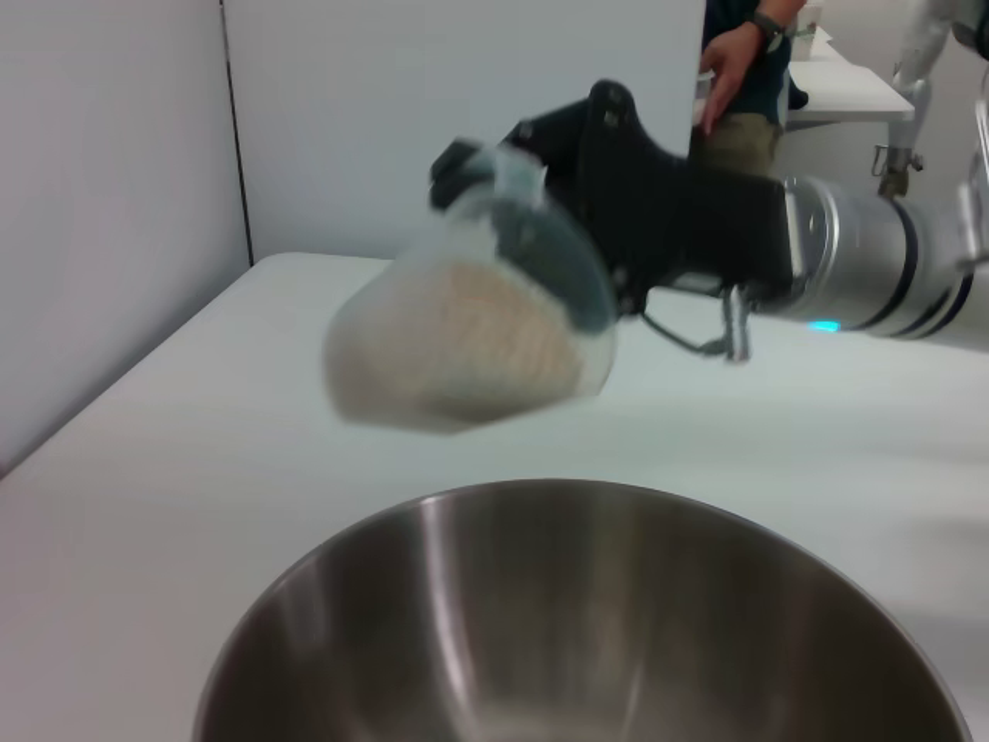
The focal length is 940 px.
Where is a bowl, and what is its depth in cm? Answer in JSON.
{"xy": [510, 611], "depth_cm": 36.7}
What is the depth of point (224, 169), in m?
0.81
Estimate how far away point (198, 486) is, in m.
0.53
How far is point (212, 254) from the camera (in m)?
0.80
